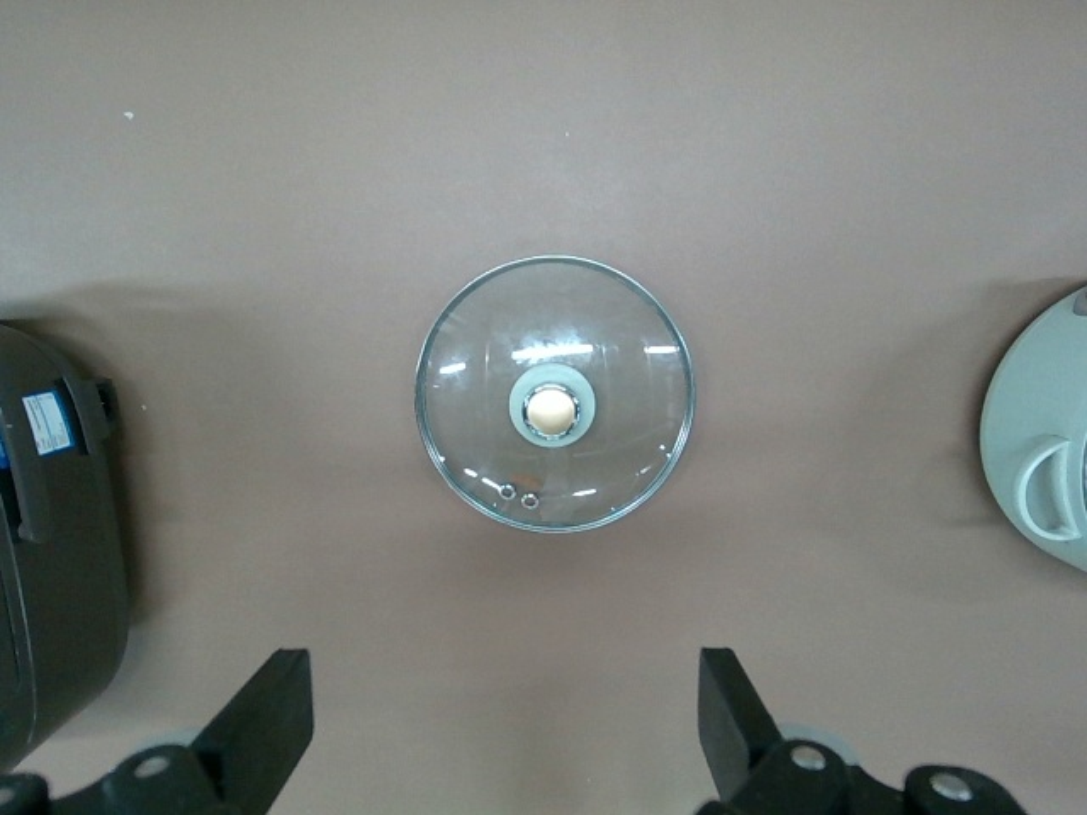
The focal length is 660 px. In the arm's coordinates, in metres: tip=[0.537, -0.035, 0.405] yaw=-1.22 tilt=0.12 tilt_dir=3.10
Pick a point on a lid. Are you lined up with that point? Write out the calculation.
Lid: at (556, 381)
Spot straight below the gripper: (557, 401)
Error right in the image ≈ -0.002 m
Error up in the image ≈ 0.013 m
Image right, in the arm's axes = (cos(yaw), sin(yaw)) = (cos(-1.22), sin(-1.22)) = (0.344, -0.939)
Image up, in the arm's axes = (-sin(yaw), cos(yaw)) = (0.939, 0.344)
Move = error right · image right + error up · image up = -0.002 · (0.344, -0.939) + 0.013 · (0.939, 0.344) = (0.012, 0.006) m
Goal = tip + move = (0.537, -0.035) + (0.012, 0.006) = (0.549, -0.029) m
Distance to move = √(0.012² + 0.006²) = 0.013 m
Lined up (within 0.02 m)? 0.013 < 0.02, so yes
